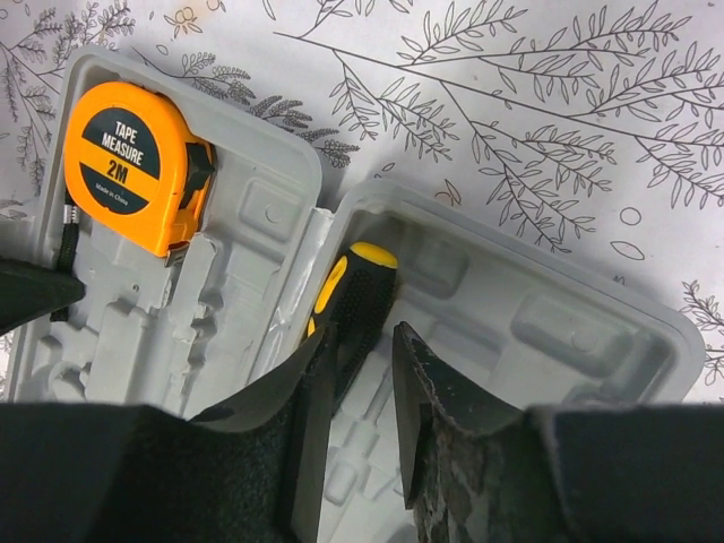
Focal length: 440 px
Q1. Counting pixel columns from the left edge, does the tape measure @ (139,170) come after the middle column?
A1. no

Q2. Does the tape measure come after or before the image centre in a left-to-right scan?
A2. before

